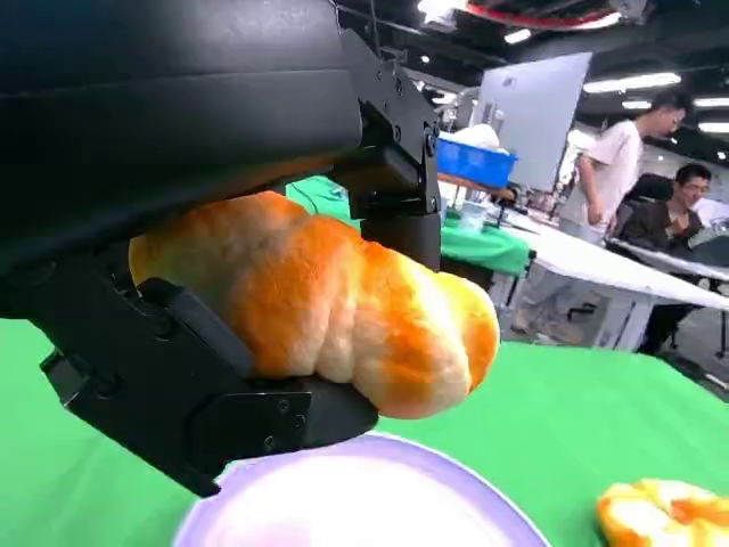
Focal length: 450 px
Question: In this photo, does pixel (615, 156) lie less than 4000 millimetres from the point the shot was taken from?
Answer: yes

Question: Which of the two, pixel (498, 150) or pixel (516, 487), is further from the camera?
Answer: pixel (498, 150)

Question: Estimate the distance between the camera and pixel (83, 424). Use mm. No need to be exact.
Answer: 286

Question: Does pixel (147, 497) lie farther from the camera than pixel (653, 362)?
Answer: no

